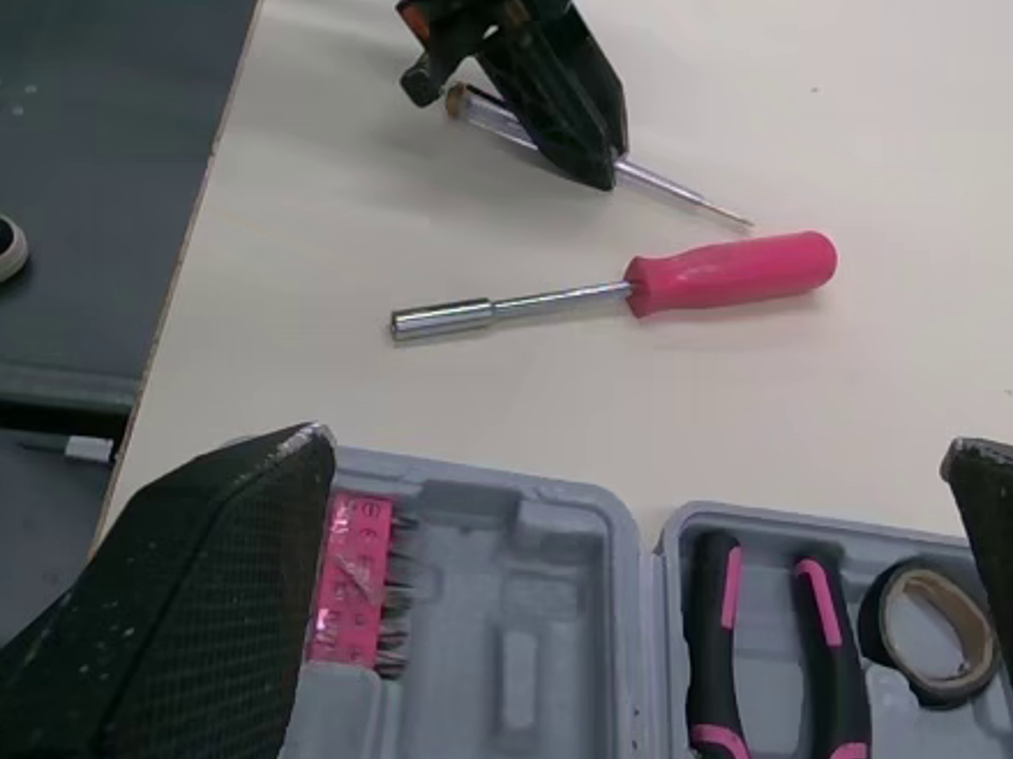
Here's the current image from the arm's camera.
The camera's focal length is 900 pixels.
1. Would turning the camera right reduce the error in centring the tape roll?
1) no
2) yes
2
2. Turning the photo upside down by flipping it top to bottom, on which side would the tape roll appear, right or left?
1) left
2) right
2
